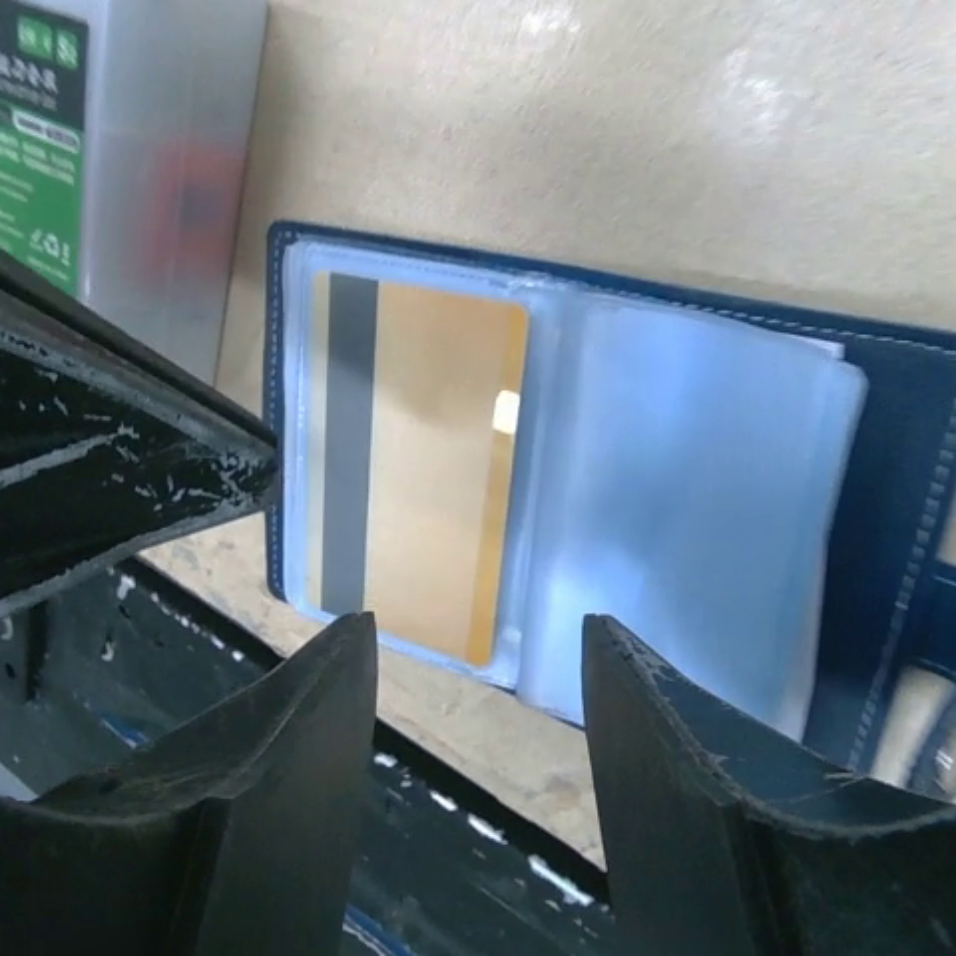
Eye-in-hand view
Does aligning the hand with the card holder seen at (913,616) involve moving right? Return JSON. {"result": true}
